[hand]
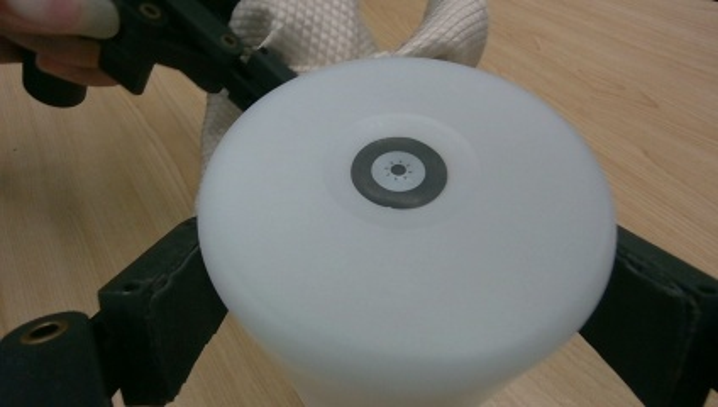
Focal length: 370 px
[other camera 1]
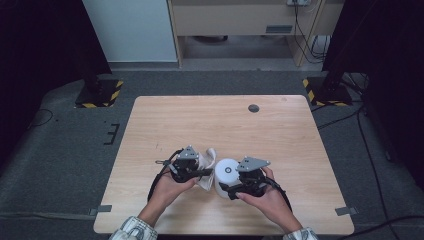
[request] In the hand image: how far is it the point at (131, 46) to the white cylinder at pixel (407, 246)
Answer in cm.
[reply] 10.0 centimetres
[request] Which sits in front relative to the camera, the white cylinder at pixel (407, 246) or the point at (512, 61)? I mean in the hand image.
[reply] the white cylinder at pixel (407, 246)
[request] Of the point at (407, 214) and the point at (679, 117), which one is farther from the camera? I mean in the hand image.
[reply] the point at (679, 117)
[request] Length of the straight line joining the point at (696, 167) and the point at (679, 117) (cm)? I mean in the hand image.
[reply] 4.7 centimetres
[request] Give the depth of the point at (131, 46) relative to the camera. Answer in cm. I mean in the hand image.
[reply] 10.4 centimetres
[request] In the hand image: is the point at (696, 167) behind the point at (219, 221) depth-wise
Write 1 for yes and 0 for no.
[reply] 1
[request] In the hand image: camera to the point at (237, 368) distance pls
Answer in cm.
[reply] 16.7 centimetres
